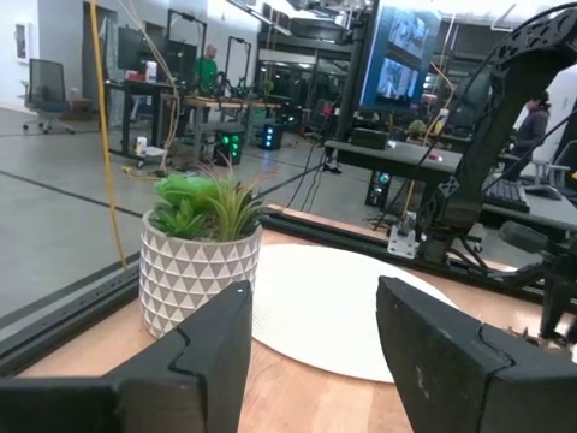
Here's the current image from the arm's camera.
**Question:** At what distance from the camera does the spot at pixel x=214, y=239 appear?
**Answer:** Roughly 408 mm from the viewpoint.

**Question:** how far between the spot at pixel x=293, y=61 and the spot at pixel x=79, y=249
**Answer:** I get 3941 mm.

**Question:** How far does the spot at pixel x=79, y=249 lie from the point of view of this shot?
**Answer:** Maybe 2343 mm.

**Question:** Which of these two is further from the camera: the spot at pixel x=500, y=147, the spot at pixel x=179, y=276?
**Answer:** That would be the spot at pixel x=500, y=147.

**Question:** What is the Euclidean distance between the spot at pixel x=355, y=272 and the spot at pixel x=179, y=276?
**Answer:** roughly 370 mm

